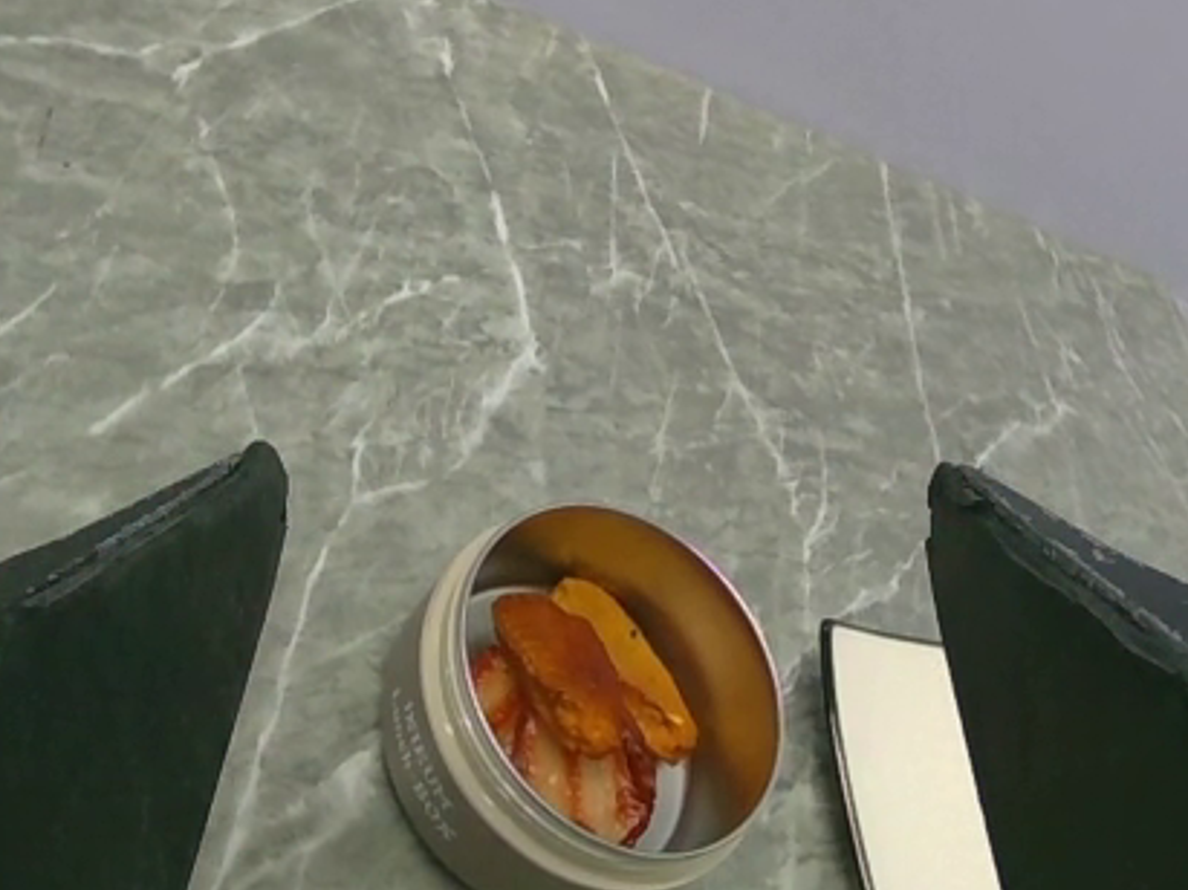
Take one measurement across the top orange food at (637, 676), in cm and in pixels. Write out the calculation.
Actual size: about 6.6 cm
Opposite edges: (574, 579), (688, 754)
Apparent size = sqrt((688 - 574)^2 + (754 - 579)^2) = 209 px
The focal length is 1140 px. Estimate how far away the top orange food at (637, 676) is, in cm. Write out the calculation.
Depth = focal length * actual size / apparent size = 1140 * 6.6 / 209 = 36.0 cm
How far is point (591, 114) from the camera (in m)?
0.609
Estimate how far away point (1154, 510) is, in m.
0.683
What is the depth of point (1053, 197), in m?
0.846
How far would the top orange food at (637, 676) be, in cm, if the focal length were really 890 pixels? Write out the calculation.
Depth = focal length * actual size / apparent size = 890 * 6.6 / 209 = 28.1 cm
